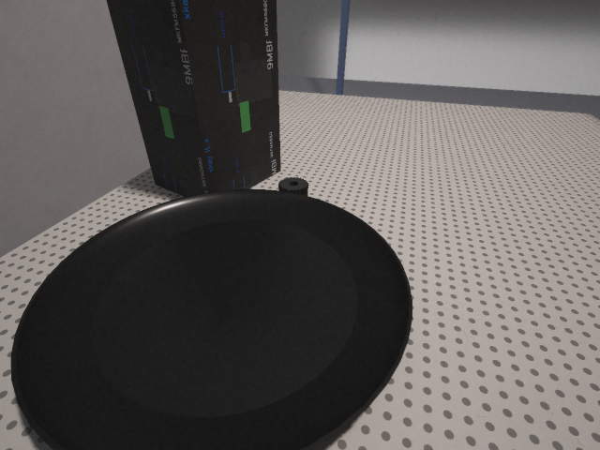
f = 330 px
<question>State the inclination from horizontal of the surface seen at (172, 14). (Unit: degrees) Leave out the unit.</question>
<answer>90</answer>
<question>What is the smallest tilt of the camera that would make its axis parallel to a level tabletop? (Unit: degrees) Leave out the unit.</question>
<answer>34</answer>
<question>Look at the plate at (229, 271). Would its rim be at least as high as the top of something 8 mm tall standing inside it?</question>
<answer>yes</answer>
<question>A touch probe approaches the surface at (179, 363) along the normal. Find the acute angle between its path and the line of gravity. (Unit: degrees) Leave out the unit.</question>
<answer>0</answer>
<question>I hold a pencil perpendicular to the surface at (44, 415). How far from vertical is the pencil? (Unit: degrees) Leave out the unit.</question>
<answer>36</answer>
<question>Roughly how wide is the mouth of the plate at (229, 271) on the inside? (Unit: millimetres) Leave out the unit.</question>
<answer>240</answer>
